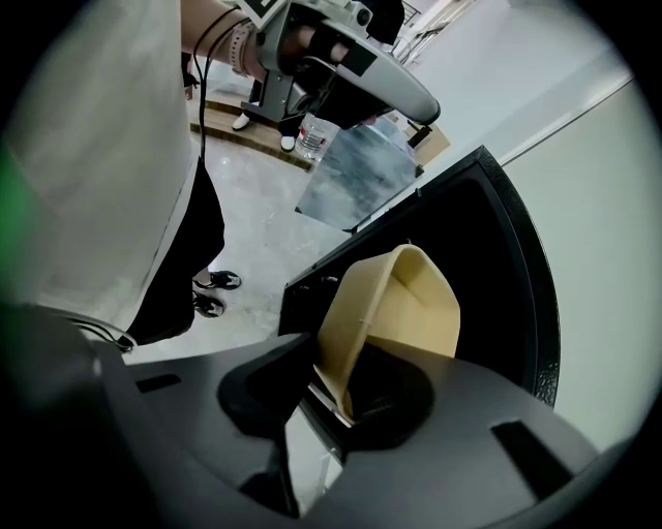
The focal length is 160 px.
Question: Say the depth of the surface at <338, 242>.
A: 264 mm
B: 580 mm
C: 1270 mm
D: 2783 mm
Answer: C: 1270 mm

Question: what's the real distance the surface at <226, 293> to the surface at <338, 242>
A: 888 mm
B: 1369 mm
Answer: A: 888 mm

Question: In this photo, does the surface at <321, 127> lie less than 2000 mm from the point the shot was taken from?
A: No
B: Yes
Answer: B: Yes

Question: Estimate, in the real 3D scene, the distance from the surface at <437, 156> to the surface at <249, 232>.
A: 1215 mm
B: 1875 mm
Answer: A: 1215 mm

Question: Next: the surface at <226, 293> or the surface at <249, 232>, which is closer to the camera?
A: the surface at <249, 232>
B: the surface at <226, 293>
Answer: B: the surface at <226, 293>

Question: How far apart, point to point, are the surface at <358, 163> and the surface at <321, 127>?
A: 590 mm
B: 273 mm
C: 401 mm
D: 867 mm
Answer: A: 590 mm

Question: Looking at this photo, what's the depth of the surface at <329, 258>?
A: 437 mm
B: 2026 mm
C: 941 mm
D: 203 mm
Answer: A: 437 mm

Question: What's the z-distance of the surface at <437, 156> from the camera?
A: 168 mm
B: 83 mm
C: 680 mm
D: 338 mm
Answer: C: 680 mm

